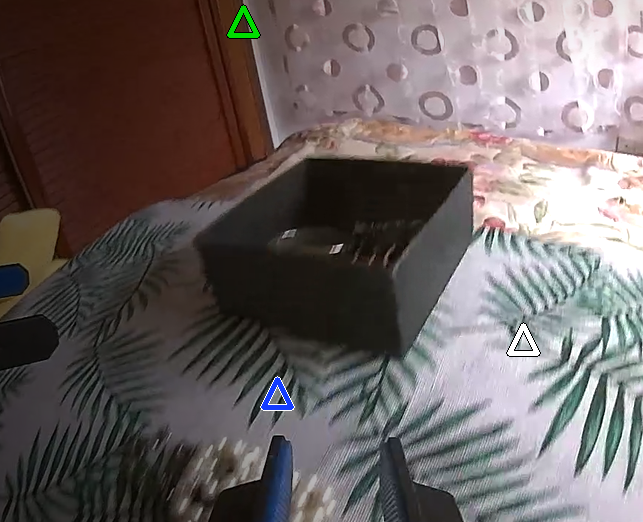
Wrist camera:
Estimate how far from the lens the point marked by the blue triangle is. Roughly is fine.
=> Roughly 22 centimetres.
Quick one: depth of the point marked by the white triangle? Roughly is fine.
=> That's 22 centimetres.
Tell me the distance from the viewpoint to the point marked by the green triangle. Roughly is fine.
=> Close to 212 centimetres.
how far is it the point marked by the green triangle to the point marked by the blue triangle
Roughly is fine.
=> That's roughly 235 centimetres.
